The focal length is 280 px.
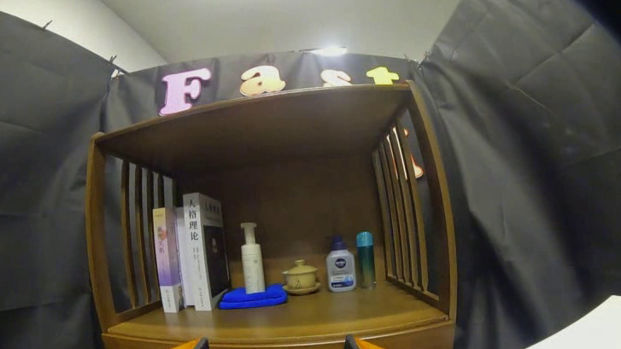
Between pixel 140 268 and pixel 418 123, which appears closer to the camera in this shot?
pixel 418 123

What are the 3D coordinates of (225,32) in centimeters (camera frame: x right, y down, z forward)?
(-81.2, -178.1, 251.2)

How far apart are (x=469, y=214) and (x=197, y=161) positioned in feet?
3.352

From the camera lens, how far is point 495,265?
0.839 meters

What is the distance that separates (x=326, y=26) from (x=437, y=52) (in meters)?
1.479

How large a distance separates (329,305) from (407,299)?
14.3 centimetres

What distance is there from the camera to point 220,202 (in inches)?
28.07

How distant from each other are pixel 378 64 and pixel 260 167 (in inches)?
50.42

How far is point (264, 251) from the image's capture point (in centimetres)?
67.2

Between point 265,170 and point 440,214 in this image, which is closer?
point 440,214

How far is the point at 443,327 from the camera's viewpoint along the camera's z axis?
0.287m

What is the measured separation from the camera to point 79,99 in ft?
3.263

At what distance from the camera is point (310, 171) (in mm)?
733

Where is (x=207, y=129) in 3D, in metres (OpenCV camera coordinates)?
(-0.177, -0.098, 0.470)

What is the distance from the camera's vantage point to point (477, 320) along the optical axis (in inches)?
33.40

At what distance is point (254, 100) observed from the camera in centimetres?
40.8

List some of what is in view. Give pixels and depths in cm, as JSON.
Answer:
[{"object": "blue cap", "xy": [338, 243], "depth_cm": 59.0}]

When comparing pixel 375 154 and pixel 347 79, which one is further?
pixel 347 79
